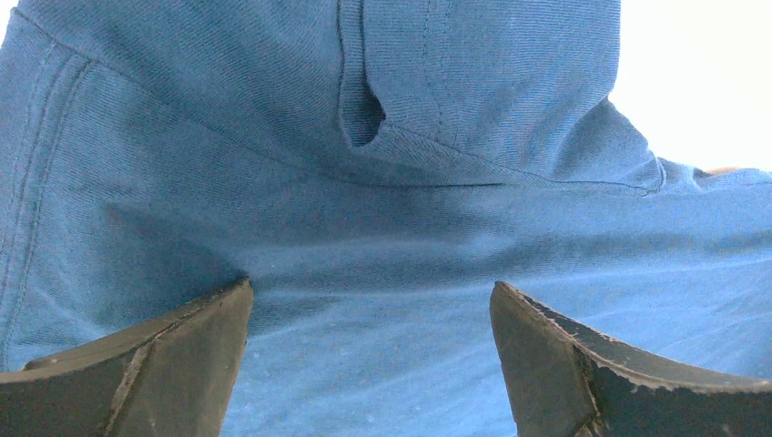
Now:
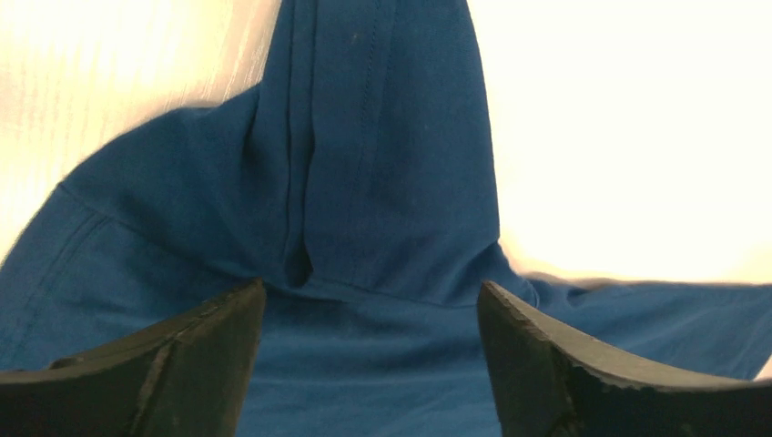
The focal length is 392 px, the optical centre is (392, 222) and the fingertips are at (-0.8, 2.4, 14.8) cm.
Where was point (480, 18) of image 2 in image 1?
out of view
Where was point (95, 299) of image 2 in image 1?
[99, 180]
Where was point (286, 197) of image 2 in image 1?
[334, 13]
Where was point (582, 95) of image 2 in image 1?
out of view
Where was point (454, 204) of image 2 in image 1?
[565, 27]
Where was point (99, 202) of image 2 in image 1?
[75, 36]
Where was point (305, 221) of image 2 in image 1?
[366, 47]
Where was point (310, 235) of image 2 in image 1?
[376, 70]
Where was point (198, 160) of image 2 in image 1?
out of view
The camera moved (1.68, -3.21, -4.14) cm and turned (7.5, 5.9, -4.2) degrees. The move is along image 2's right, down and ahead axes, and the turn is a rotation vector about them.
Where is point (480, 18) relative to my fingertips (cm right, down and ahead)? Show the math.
Match in image 1: out of view, so can't triangulate
Depth ≈ 14.6 cm
Right of the camera = (x - centre x) × depth / focal length = (480 - 392) × 14.6 / 392 = 3.3 cm
Down from the camera = (y - centre y) × depth / focal length = (18 - 222) × 14.6 / 392 = -7.6 cm
From the fingertips = (right, down, depth) - fingertips = (3.3, -7.6, 14.6) - (-0.8, 2.4, 14.8) = (4.1, -10.0, -0.2) cm
Is that point where the fingertips would close? no
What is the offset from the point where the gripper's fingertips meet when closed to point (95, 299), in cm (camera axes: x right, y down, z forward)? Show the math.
Match in image 1: (99, 180)
Lens distortion: small
Without the rotation = (99, 180) rotated by (-7.5, -5.9, 4.2) degrees = (36, 206)
Disparity in y = 206 - 299 = -93 px
Pixels from centre = 206 - 222 = -16 px
Depth = (focal length × move down - pixels from centre × move ahead) / disparity = (392 × (-3.21) - (-16) × (-4.14)) / (-93) = (-1258.32 - 66.24) / (-93) = -1324.56 / (-93) = 14.2 cm
Right of the camera ≈ -10.9 cm
Down from the camera ≈ 2.8 cm
From the fingertips = (right, down, depth) - fingertips = (-10.9, 2.8, 14.2) - (-0.8, 2.4, 14.8) = (-10.1, 0.4, -0.6) cm
Is that point where the fingertips would close? no
